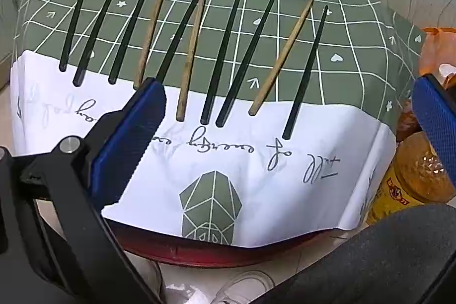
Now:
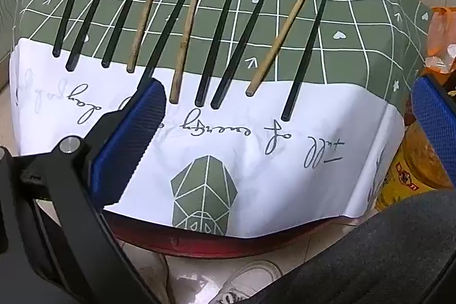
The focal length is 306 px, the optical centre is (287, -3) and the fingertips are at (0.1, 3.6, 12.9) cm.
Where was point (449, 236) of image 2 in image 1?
[437, 246]
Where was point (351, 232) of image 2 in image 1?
[344, 243]
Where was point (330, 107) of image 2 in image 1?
[328, 127]
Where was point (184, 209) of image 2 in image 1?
[193, 221]
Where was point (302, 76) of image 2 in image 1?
[301, 97]
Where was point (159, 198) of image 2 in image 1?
[168, 211]
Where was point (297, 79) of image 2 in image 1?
[297, 100]
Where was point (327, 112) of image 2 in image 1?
[325, 131]
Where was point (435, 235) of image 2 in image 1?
[424, 245]
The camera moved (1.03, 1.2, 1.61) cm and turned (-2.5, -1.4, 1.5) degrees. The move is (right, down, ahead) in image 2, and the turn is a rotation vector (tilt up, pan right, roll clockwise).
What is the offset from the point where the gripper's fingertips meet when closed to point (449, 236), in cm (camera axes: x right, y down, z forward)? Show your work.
Match in image 1: (437, 246)
Lens distortion: too large to triangulate
Depth ~ 15.1 cm
Right of the camera ~ 12.2 cm
Down from the camera ~ 18.0 cm
Offset = (right, down, depth) - fingertips = (12.2, 18.0, 15.1) - (0.1, 3.6, 12.9) = (12.1, 14.4, 2.2) cm
Between the fingers? no
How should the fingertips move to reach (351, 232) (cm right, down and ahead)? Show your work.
Match in image 1: (344, 243)
Lens distortion: too large to triangulate
Depth ~ 18.1 cm
Right of the camera ~ 5.0 cm
Down from the camera ~ 18.2 cm
Offset = (right, down, depth) - fingertips = (5.0, 18.2, 18.1) - (0.1, 3.6, 12.9) = (4.9, 14.6, 5.2) cm
Between the fingers? no
